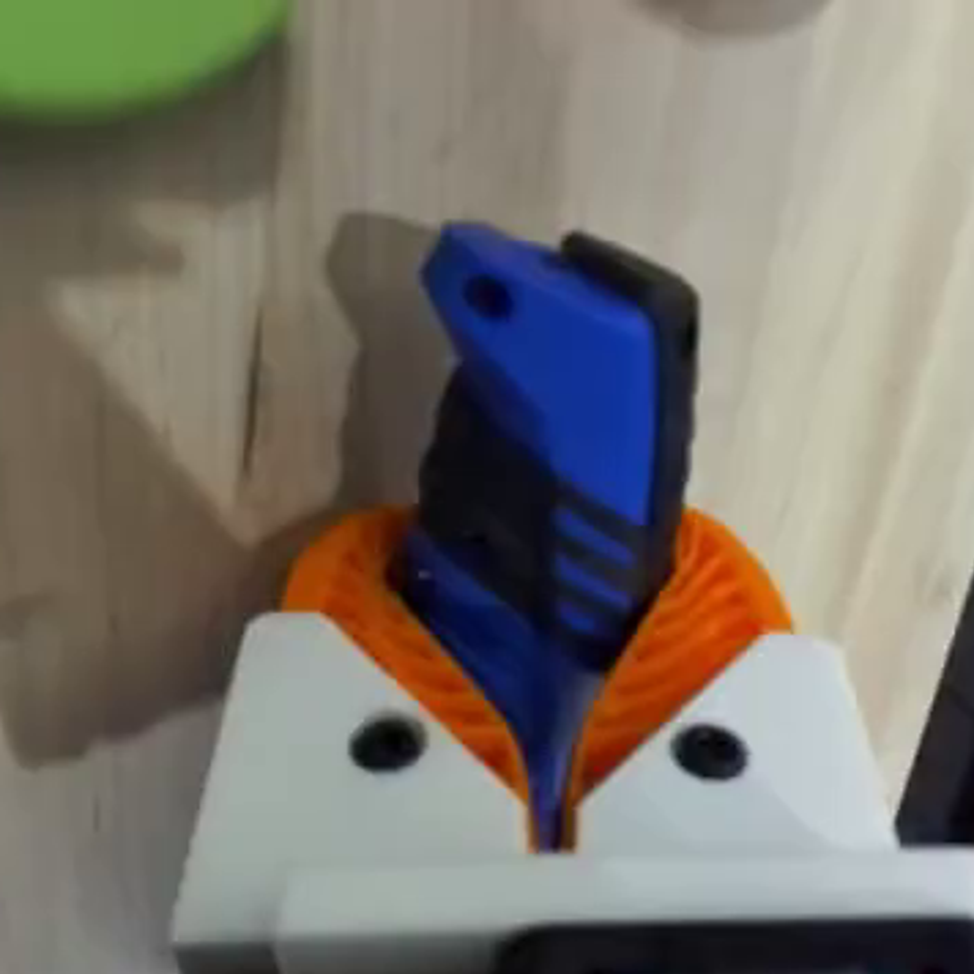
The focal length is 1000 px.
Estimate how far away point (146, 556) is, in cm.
17.1
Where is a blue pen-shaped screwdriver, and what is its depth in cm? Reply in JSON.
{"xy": [548, 411], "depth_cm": 15.7}
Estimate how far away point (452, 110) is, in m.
0.180
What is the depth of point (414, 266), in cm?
18.6
